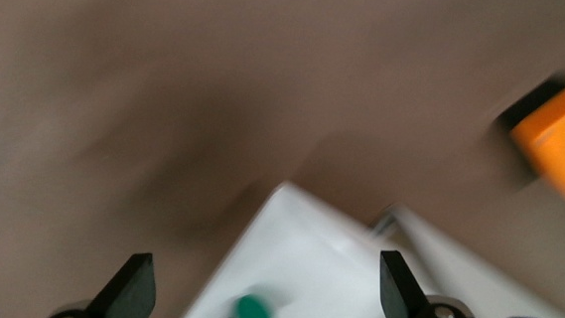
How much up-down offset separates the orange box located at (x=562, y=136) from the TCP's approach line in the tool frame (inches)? up 0.9 inches
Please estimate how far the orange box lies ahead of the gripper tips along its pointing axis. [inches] 6.7 inches
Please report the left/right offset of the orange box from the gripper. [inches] right 9.8 inches
